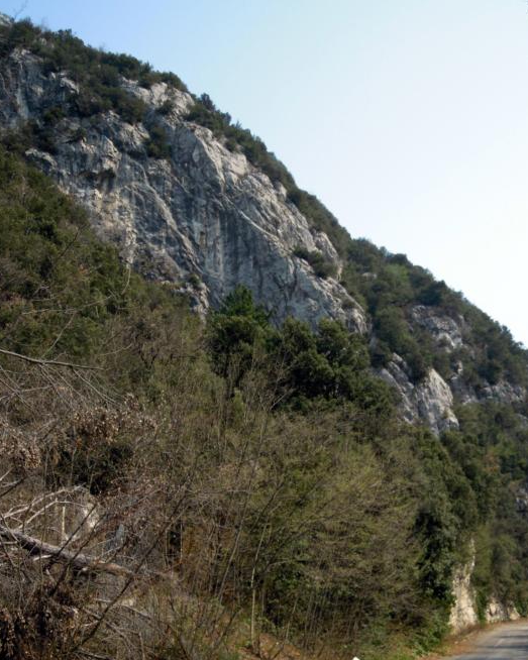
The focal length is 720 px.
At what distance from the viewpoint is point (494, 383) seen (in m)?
72.2

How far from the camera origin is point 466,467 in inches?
1600

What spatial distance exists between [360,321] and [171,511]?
4913 centimetres

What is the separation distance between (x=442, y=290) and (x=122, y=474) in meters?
72.3

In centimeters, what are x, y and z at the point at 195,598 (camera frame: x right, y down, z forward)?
(-90, 353, 946)

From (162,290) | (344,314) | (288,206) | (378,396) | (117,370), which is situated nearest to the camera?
(117,370)

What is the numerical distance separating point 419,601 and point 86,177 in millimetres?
42365

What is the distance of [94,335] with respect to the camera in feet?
66.3

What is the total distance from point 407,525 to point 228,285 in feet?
128

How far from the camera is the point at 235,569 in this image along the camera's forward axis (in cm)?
1108

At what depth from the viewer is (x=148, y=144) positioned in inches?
2345

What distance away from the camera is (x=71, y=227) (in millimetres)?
33077

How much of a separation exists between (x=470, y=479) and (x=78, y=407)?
37.4m

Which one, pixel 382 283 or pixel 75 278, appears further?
pixel 382 283

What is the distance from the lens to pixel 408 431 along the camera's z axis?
98.5 ft

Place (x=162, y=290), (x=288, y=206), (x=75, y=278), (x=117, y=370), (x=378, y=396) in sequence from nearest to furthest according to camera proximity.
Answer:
(x=117, y=370) → (x=75, y=278) → (x=378, y=396) → (x=162, y=290) → (x=288, y=206)

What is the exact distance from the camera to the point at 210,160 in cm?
6073

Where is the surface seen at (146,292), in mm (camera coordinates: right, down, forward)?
(-6390, -2067, 39195)

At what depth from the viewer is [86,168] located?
55291 millimetres

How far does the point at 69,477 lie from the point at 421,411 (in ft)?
158

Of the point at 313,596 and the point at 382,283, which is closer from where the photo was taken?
the point at 313,596

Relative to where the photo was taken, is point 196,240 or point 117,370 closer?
point 117,370

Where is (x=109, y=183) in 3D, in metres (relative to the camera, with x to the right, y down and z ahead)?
(-12.03, -11.44, 55.86)
